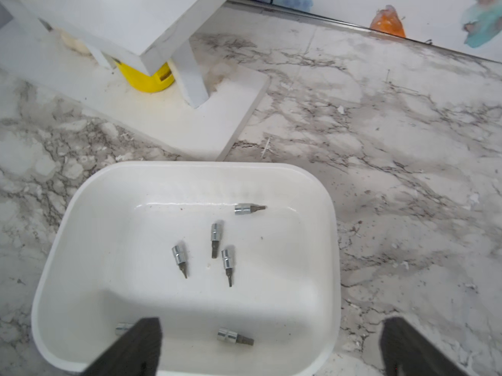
Seen from the hand camera, aiming at the white stand at pixel (174,120) calls for a shift up.
The approach depth from the fingertips to the white stand at pixel (174,120) is about 26.8 cm.
The arm's lateral step to align the jaws with the white stand at pixel (174,120) is 11.8 cm left.
